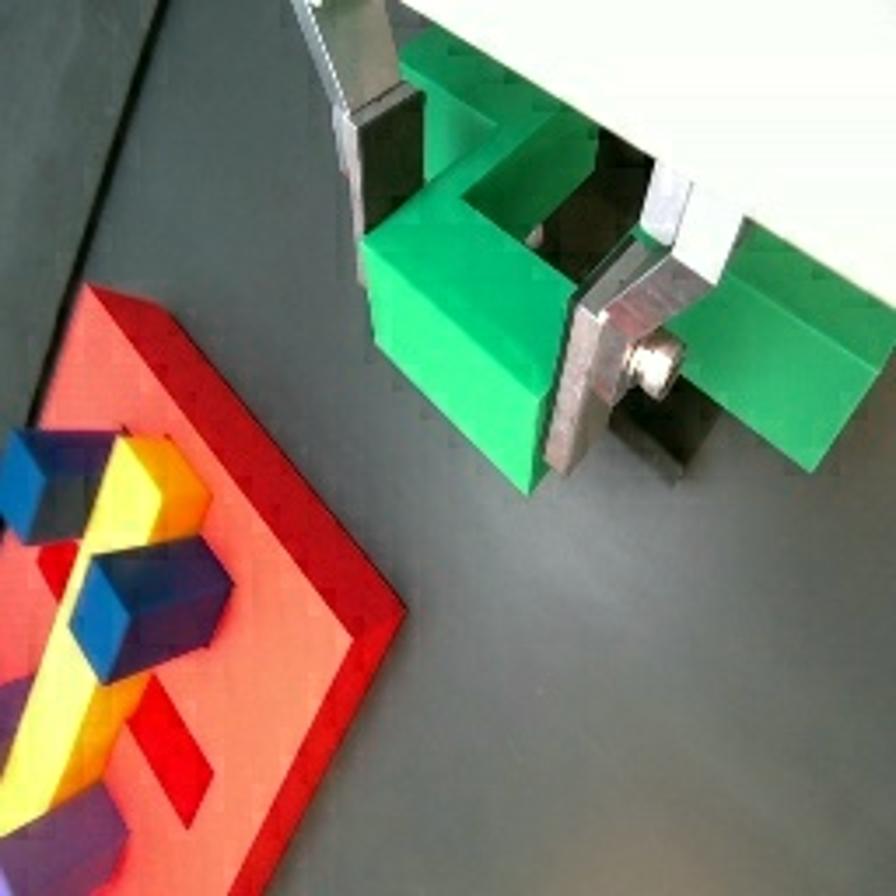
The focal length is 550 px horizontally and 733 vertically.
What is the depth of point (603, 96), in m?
0.072
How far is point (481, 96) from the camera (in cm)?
19.3
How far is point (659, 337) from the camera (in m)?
0.115
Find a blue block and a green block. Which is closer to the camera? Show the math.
Blue block: pixel (138, 607), depth ≈ 22.6 cm
Green block: pixel (470, 316), depth ≈ 14.4 cm
Comparison: 14.4 < 22.6
Closer to the camera: green block
